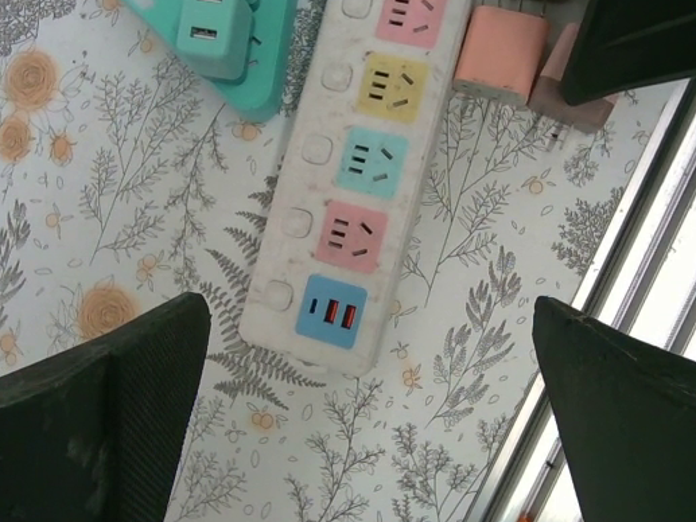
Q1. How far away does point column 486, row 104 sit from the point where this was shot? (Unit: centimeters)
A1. Roughly 30.1 centimetres from the viewpoint.

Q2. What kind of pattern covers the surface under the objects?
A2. Flowers and leafy plants

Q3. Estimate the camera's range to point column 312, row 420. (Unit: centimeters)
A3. Looks like 32.4 centimetres.

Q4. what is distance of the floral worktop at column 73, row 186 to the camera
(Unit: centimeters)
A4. The floral worktop at column 73, row 186 sits about 35.5 centimetres away.

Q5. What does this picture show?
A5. A white power strip with colored socket panels lies on a floral surface, with a teal object and pinkish plug-like blocks nearby and dark gripper parts at the edges.

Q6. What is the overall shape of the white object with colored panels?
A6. A long rectangle with rounded corners

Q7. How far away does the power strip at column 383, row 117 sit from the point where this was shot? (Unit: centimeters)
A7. It's about 28.3 centimetres away.

